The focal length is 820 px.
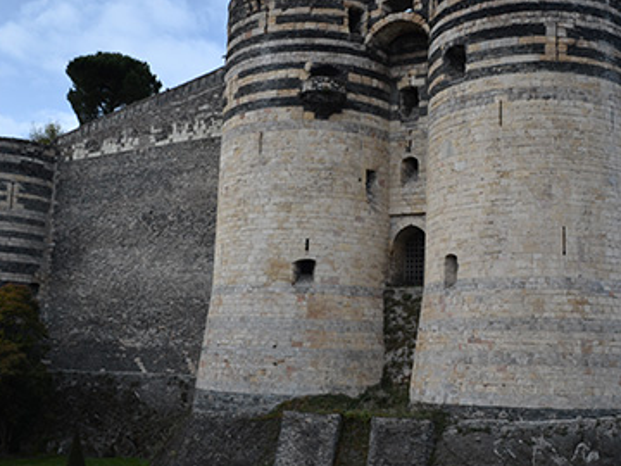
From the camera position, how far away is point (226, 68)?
1178 inches

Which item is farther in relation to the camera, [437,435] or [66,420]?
[66,420]

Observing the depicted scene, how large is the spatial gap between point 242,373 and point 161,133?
1243 centimetres

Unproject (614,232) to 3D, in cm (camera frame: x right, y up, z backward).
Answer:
(835, 2, -2236)

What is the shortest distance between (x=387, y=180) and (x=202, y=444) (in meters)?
10.6

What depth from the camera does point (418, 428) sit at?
2193cm

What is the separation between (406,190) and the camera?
2734 cm

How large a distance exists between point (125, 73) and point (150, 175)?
67.3ft

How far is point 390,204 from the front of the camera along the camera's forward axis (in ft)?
90.2

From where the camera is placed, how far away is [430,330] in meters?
23.3

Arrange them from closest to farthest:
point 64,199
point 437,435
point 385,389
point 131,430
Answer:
1. point 437,435
2. point 385,389
3. point 131,430
4. point 64,199

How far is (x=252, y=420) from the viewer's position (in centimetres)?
2523

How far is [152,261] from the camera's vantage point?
3291 cm

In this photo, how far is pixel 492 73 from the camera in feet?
75.6

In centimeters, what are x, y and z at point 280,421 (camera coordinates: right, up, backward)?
(-92, -574, -2471)

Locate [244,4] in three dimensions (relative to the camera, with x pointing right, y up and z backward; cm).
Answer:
(-235, 807, -2894)

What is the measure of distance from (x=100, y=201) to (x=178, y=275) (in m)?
6.15

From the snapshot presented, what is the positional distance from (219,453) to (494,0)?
620 inches

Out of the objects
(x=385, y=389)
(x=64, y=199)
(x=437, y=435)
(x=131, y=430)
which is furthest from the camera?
(x=64, y=199)

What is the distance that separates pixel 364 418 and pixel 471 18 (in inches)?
470

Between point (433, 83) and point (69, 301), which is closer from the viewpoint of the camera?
point (433, 83)

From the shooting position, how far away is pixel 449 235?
23.3m
